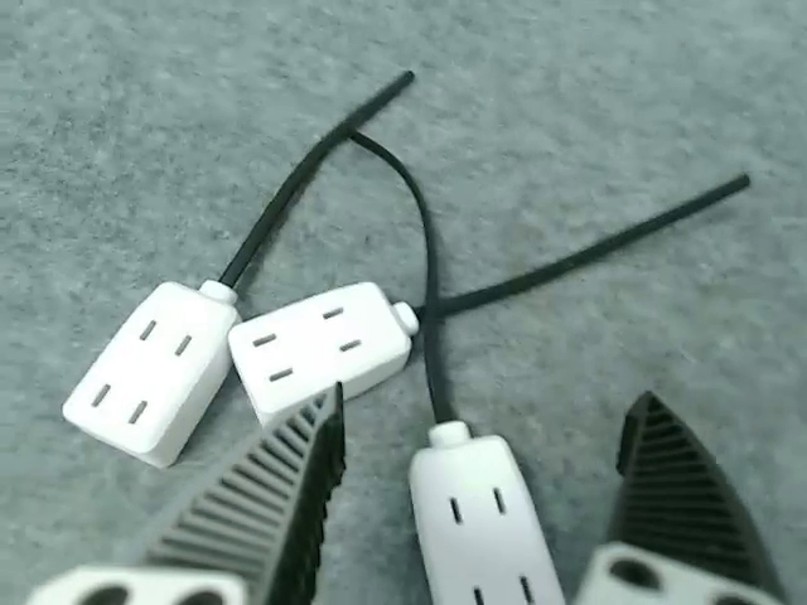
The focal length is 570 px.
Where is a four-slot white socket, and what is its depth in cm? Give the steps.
Location: (343, 334)
Edges: (242, 380), (414, 316)
Size in the image = sqrt((414 - 242)^2 + (380 - 316)^2) = 184 px
Physical size ≈ 5.7 cm
Depth = focal length * physical size / size in the image = 570 * 5.7 / 184 = 17.7 cm
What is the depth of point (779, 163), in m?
0.236
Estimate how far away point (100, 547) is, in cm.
15.8
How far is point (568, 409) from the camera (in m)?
0.183
